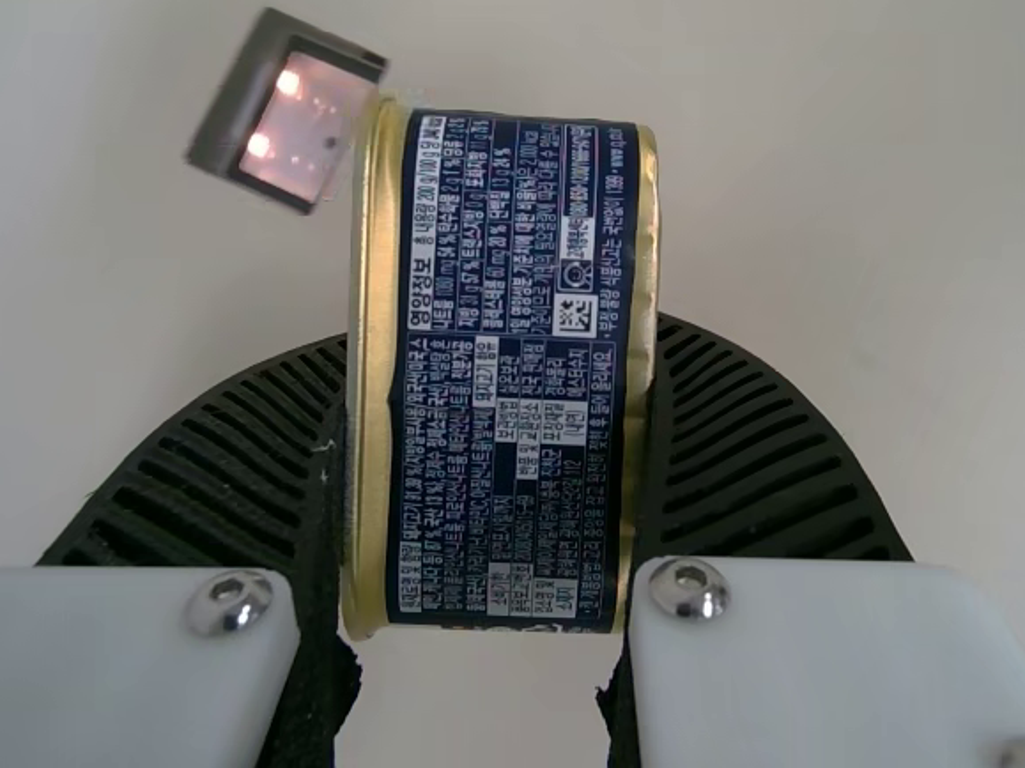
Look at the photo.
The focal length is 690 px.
i wonder if the can at (507, 229) is wider than 3 cm
Return a boolean.

True

From end to end, how long is the can at (507, 229)?

8.0 cm.

What's the depth to the can at (507, 229)?

10.5 cm.

